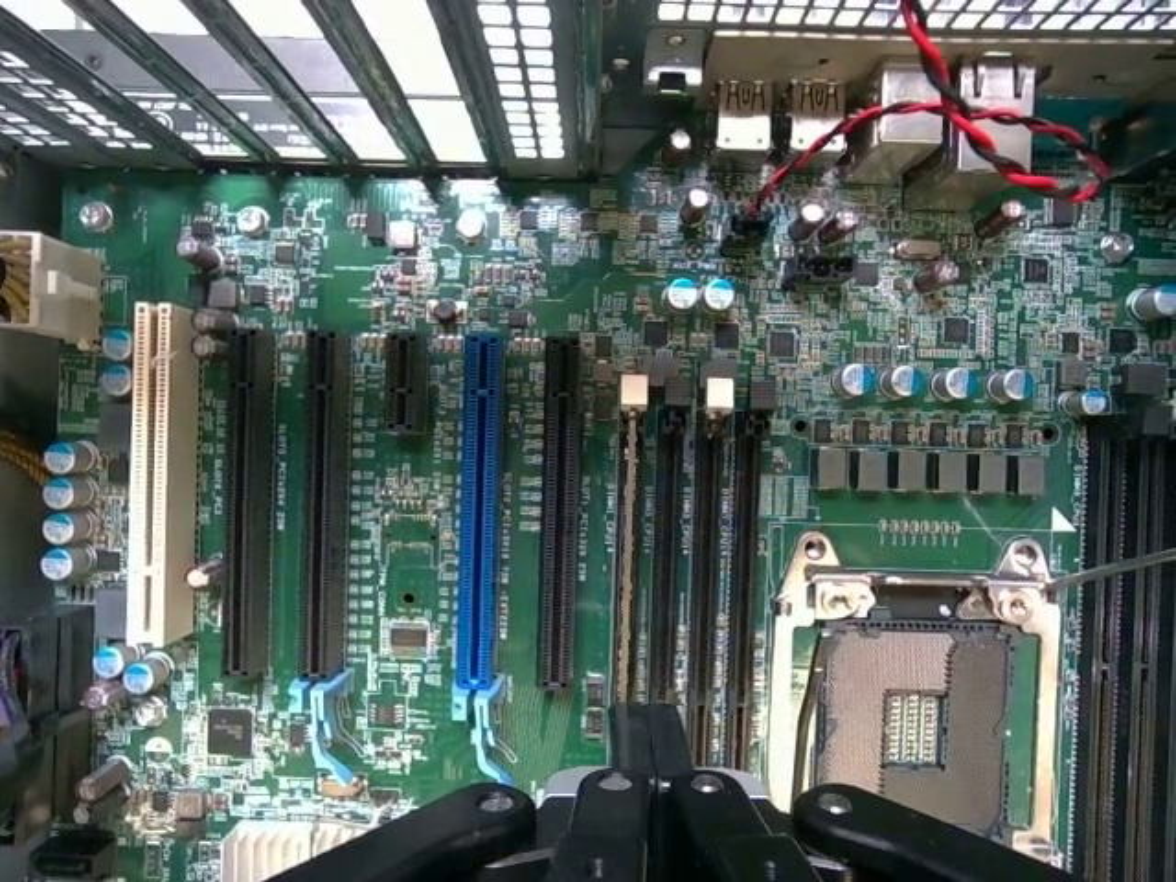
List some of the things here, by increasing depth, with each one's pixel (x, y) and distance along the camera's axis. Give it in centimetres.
- white plastic connector: [50, 287], 17.2 cm
- white PCI slot: [164, 451], 17.9 cm
- silver cylindrical capacitor: [840, 225], 18.0 cm
- silver cylindrical capacitor: [1006, 215], 18.0 cm
- silver cylindrical capacitor: [807, 219], 18.0 cm
- silver cylindrical capacitor: [939, 274], 18.1 cm
- silver cylindrical capacitor: [1086, 403], 18.4 cm
- silver cylindrical capacitor: [1154, 302], 18.4 cm
- silver cylindrical capacitor: [1006, 386], 18.4 cm
- black PCIe slot: [327, 388], 18.4 cm
- silver cylindrical capacitor: [952, 384], 18.4 cm
- silver cylindrical capacitor: [849, 381], 18.5 cm
- silver cylindrical capacitor: [895, 383], 18.5 cm
- silver cylindrical capacitor: [59, 493], 18.5 cm
- silver cylindrical capacitor: [61, 458], 18.5 cm
- blue PCIe slot: [484, 353], 18.5 cm
- silver cylindrical capacitor: [203, 256], 18.5 cm
- black PCIe slot: [248, 476], 18.7 cm
- silver cylindrical capacitor: [76, 526], 18.7 cm
- black PCIe slot: [561, 482], 18.7 cm

